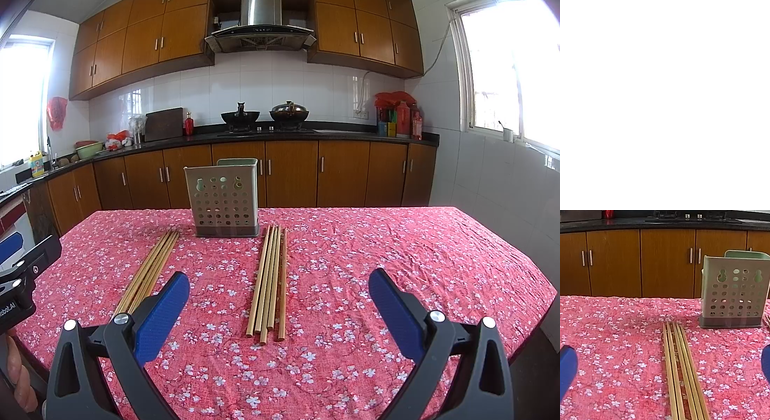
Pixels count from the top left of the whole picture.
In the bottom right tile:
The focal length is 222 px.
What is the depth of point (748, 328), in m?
0.42
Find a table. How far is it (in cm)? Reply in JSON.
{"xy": [607, 339], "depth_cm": 37.9}
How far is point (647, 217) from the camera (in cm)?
179.5
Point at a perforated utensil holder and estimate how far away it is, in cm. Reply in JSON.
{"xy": [735, 290], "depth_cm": 39.6}
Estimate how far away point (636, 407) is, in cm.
23.7
